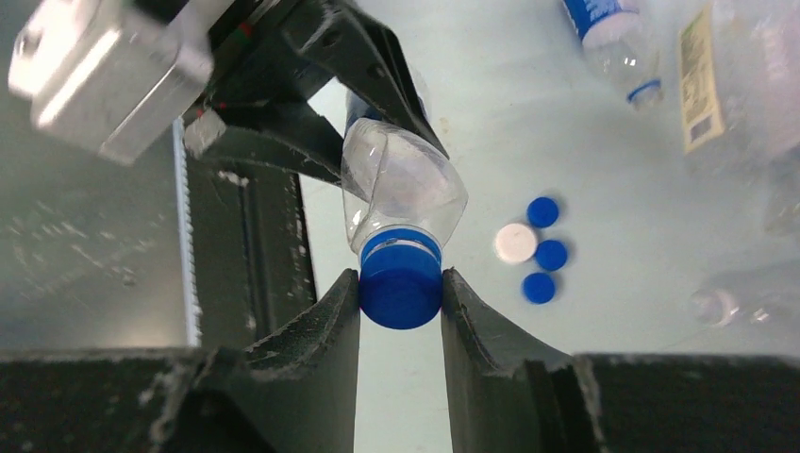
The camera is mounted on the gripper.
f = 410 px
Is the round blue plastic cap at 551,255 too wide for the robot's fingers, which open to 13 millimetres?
Yep.
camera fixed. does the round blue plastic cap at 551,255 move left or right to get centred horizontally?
Left.
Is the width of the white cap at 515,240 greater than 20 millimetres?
Yep.
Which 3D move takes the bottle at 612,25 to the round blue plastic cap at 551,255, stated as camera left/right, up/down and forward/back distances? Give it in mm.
Left by 65 millimetres, down by 226 millimetres, back by 8 millimetres.
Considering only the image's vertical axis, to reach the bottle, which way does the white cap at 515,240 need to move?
Up.
